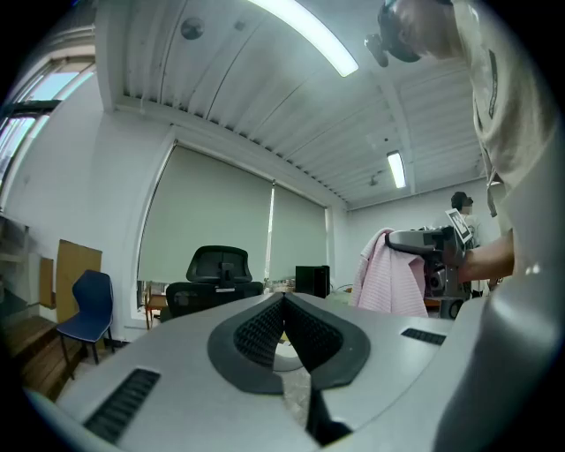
Query: Compute the depth of the spot at (293, 187) in camera coordinates. I need it in meters.
Result: 2.67
Query: For this image, is the camera closer to the spot at (174, 192) or not, when compared with the spot at (265, 156)?
Result: Yes.
Query: Does the photo show a chair?
Result: Yes.
